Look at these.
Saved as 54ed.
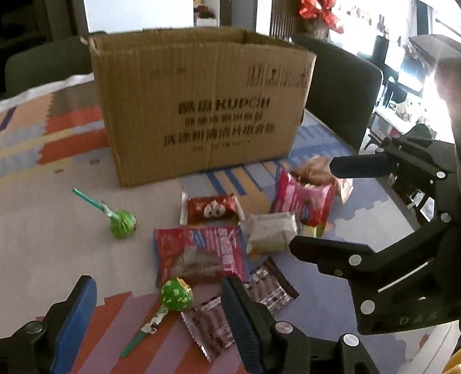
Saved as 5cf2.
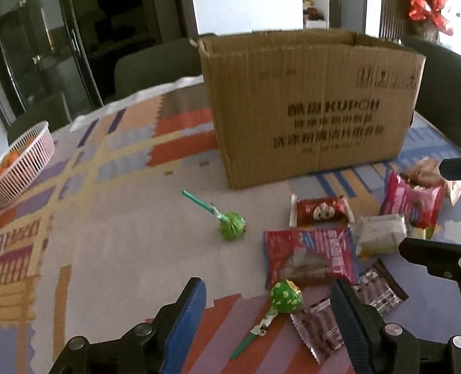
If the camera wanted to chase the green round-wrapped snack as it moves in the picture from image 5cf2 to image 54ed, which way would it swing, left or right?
Left.
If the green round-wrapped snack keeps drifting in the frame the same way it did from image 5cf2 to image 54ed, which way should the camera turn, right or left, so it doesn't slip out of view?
Left.
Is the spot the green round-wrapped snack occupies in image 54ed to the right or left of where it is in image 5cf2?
Left.
